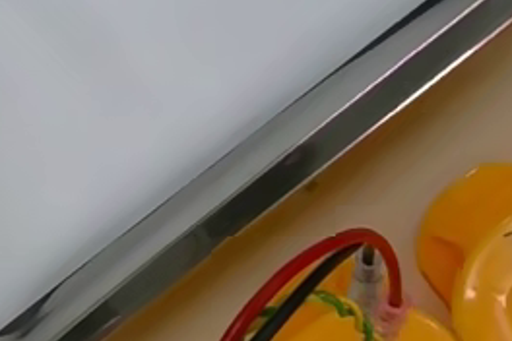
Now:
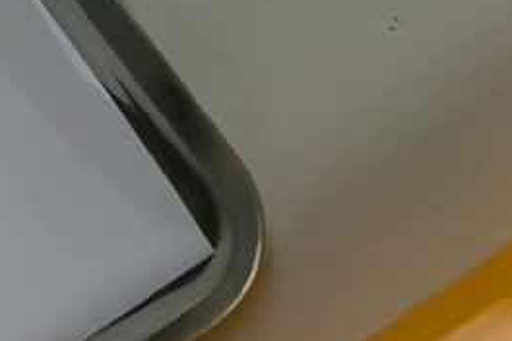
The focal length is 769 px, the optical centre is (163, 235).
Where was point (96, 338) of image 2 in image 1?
[345, 69]
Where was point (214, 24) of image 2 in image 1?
out of view
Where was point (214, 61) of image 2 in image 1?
out of view
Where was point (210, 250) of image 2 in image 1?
out of view
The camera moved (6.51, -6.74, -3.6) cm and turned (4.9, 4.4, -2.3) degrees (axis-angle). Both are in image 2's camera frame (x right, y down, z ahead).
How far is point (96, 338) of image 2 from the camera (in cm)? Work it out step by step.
In image 1: (345, 69)
Lens distortion: small
Without the rotation = (345, 69) rotated by (-4.9, -4.4, 2.3) degrees = (287, 145)
Parallax in y = 145 - 338 = -193 px
Pixels from centre = 145 - 235 = -90 px
Depth = (focal length * move down - pixels from centre * move ahead) / parallax = (769 * (-6.74) - (-90) * (-3.6)) / (-193) = (-5183.06 - 324) / (-193) = -5507.06 / (-193) = 28.5 cm
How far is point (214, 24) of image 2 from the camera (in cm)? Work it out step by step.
In image 1: out of view, so can't triangulate
Depth: about 27.5 cm
